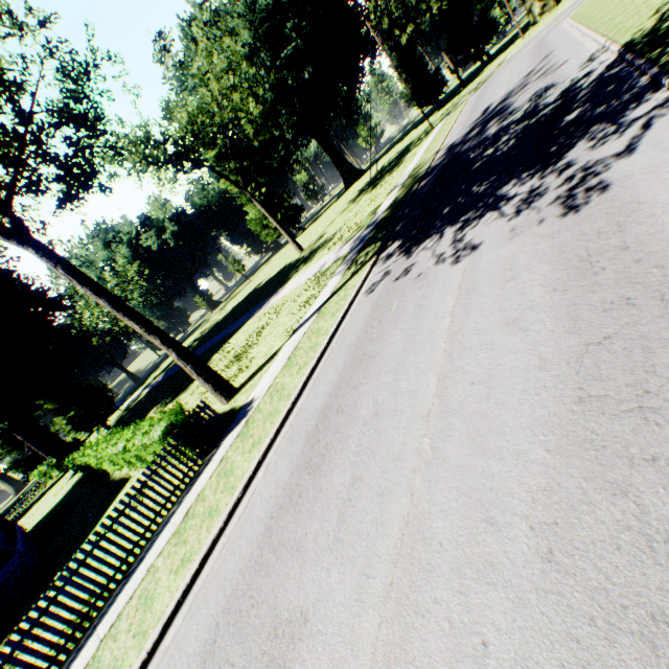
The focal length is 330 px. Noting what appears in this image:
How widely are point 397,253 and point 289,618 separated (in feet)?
35.6

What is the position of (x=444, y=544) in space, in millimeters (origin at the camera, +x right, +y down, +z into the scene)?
(1169, 2221, 3545)

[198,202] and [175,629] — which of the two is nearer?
[175,629]

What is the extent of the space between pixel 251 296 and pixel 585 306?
128ft

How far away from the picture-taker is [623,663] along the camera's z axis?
7.22 feet

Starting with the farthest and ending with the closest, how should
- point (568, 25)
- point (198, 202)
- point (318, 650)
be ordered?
point (198, 202) → point (568, 25) → point (318, 650)

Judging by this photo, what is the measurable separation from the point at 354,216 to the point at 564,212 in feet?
75.5

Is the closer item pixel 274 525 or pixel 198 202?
pixel 274 525

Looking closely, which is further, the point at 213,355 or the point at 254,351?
the point at 213,355

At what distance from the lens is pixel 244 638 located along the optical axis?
4.45 meters

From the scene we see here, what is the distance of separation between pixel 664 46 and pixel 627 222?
841 centimetres

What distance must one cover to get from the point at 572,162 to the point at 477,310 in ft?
16.8

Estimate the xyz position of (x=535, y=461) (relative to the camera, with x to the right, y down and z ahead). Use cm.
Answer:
(211, 133, 352)

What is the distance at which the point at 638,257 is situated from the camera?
179 inches

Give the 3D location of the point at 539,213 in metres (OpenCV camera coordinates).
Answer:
(4.48, -2.63, 7.29)

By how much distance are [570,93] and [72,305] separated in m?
48.3

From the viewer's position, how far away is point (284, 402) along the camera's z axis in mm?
9062

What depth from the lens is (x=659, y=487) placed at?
8.86 ft

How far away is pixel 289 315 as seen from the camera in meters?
17.6

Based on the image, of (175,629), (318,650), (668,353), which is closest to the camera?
(668,353)

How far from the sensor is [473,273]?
737 centimetres

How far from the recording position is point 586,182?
6914 mm

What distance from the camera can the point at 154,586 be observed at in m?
6.76
